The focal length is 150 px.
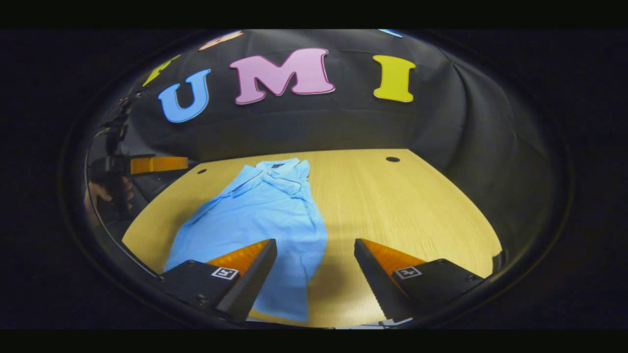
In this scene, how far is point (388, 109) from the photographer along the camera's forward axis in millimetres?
479

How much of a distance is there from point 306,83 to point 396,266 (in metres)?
0.610

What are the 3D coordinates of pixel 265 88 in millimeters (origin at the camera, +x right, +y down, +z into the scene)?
(-189, -439, 412)

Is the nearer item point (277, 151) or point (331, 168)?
point (331, 168)

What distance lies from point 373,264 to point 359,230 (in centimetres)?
18.5

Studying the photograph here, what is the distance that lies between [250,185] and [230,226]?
0.196 m

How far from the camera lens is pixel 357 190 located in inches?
15.28

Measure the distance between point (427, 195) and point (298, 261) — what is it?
387 mm

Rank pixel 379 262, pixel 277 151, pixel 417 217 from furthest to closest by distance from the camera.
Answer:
pixel 277 151
pixel 417 217
pixel 379 262

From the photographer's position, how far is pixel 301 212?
330mm

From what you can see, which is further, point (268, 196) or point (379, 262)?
point (268, 196)

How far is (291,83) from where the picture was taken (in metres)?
0.404

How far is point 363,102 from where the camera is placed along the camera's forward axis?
0.472 metres

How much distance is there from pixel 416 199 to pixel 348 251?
0.252m

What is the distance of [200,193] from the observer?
429 mm

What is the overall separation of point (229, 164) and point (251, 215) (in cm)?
44.4

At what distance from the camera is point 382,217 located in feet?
0.951

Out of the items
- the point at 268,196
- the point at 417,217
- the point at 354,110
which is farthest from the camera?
the point at 354,110

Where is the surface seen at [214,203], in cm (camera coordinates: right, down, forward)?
(-29.4, 5.1, 35.6)

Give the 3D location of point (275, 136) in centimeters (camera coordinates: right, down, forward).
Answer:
(-17.2, -26.3, 61.2)

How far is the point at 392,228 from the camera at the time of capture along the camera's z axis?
0.259 m

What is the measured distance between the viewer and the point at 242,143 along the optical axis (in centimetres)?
63.2

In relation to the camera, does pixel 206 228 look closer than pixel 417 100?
Yes
